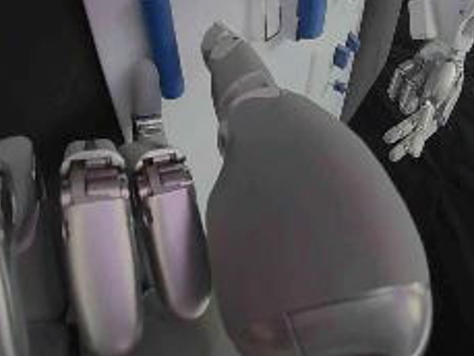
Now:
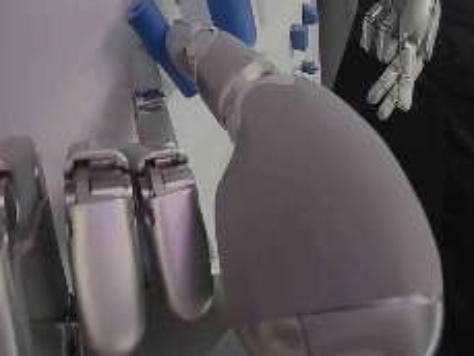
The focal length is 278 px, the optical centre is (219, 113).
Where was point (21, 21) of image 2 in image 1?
out of view
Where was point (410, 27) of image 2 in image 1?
[434, 89]
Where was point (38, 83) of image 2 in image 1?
out of view
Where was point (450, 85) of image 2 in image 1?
[450, 170]
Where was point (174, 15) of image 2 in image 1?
out of view
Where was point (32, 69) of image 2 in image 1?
out of view
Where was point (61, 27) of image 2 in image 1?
out of view
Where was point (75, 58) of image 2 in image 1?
out of view
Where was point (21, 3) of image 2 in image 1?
out of view
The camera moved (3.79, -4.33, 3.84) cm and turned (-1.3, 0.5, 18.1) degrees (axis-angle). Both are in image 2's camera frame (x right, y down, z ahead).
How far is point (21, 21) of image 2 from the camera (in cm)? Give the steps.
In image 1: out of view, so can't triangulate
Depth by eye ~ 9.3 cm
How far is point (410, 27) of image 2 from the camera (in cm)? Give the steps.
In image 1: (434, 89)
Lens distortion: too large to triangulate
Depth by eye ~ 31.3 cm
